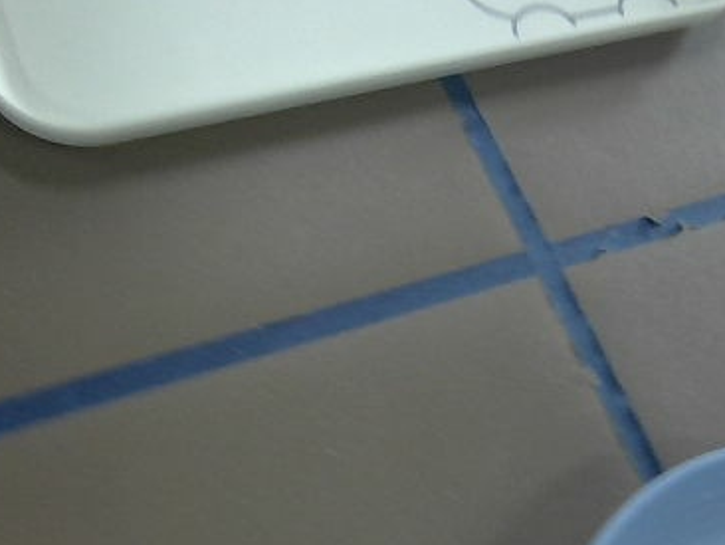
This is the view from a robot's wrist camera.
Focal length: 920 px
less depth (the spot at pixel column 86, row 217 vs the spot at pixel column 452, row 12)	spot at pixel column 86, row 217
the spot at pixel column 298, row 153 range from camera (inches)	12
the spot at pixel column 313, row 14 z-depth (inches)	13
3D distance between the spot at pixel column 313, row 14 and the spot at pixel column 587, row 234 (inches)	5
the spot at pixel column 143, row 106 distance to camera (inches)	12
